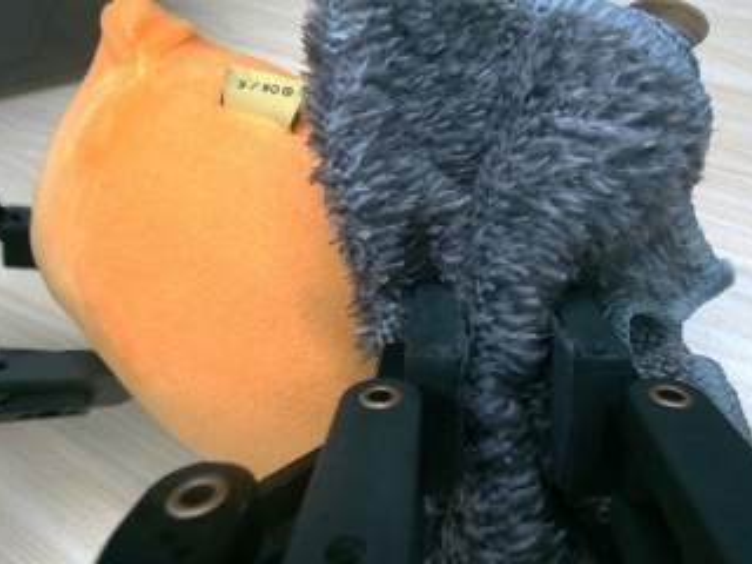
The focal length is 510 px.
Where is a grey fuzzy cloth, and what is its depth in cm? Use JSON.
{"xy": [506, 177], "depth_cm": 8.6}
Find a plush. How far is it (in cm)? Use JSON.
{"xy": [175, 271], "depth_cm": 12.9}
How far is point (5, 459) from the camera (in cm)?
19.7
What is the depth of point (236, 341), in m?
0.111
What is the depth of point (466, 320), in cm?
8.8
